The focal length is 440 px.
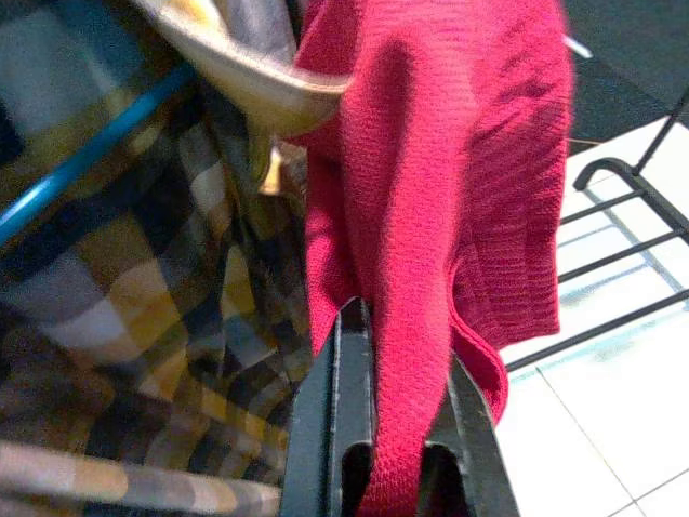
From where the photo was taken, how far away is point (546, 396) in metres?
0.85

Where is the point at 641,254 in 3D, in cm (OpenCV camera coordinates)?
(68.3, -0.9, 99.9)

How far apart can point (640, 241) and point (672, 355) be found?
0.923 ft

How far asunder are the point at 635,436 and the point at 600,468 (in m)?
0.09

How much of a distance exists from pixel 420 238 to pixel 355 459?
0.03 metres

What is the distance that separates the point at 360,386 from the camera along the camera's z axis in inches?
2.74

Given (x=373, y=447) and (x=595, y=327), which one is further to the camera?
(x=595, y=327)

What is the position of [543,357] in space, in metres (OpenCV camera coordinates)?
(0.394, 0.196, 0.866)

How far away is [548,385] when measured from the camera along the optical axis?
860 mm

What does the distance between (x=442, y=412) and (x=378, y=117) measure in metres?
0.05

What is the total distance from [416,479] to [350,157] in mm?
56

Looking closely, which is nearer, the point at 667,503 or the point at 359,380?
the point at 359,380

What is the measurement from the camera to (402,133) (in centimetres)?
7.4

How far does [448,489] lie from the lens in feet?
0.20

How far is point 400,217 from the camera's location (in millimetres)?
70

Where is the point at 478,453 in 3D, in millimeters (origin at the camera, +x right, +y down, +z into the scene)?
(19, 28, 62)

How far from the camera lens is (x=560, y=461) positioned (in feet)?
2.58

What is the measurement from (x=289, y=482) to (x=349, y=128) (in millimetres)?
60

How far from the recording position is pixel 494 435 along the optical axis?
66mm

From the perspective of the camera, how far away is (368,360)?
0.07 metres

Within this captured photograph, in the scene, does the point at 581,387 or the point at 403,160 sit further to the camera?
the point at 581,387
